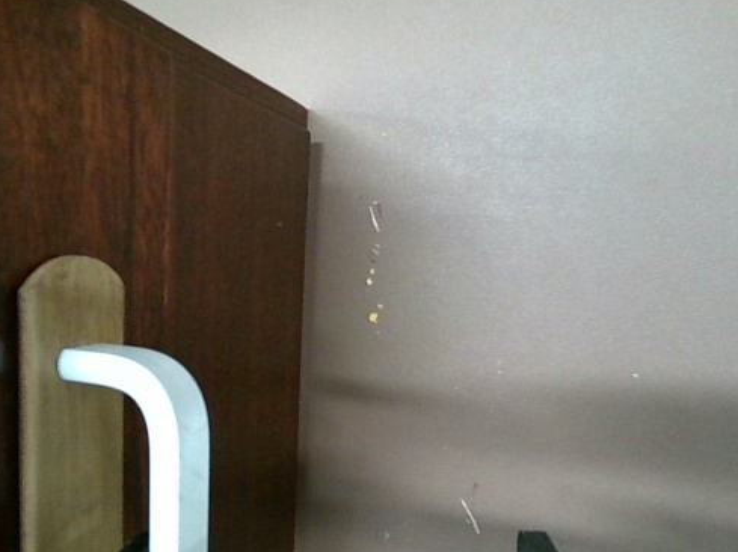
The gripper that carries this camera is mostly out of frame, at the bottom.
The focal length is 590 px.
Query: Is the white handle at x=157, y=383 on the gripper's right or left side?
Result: left
